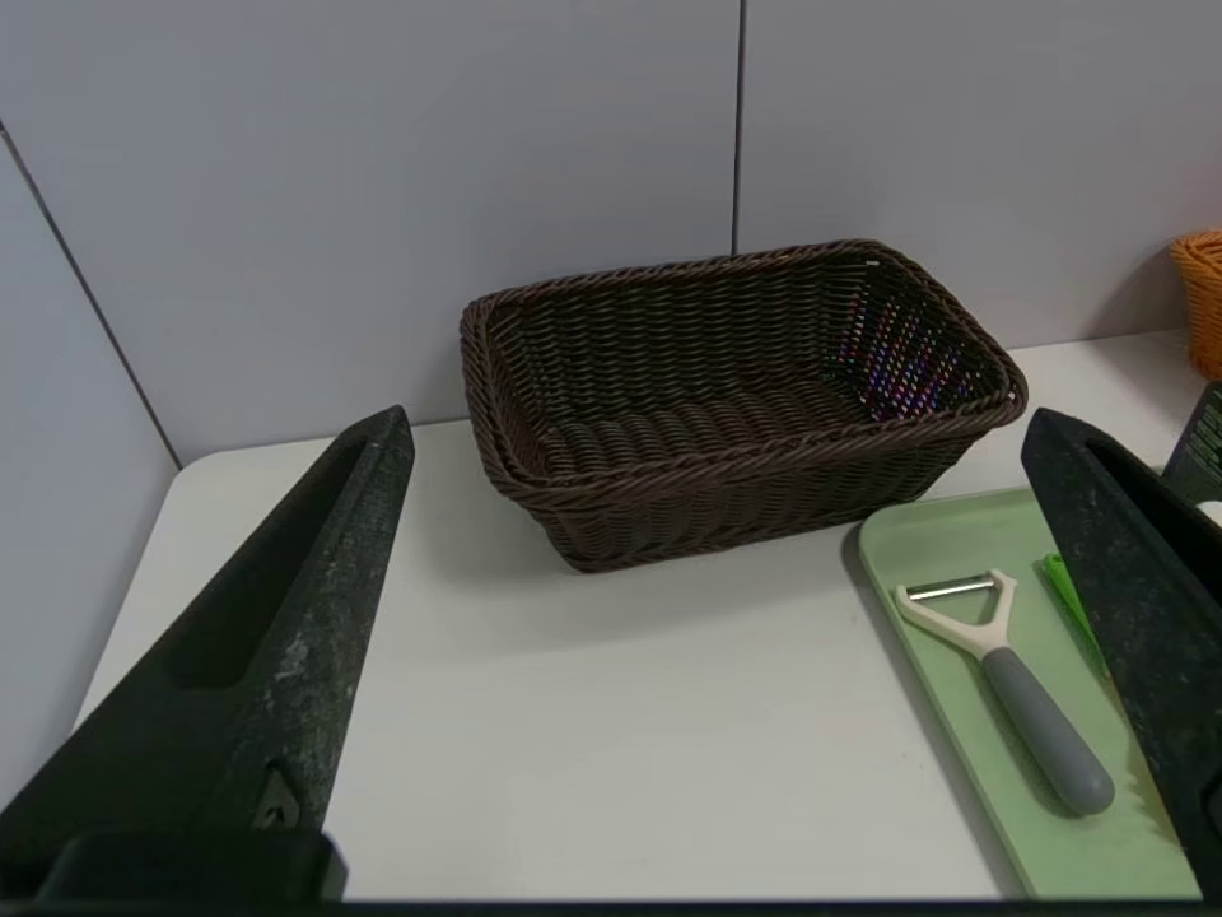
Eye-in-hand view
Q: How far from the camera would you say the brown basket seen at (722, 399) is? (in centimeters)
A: 59 cm
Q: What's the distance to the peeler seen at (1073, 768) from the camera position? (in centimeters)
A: 35 cm
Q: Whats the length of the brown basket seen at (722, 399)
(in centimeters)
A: 29 cm
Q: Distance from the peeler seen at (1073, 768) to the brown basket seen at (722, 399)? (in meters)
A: 0.32 m
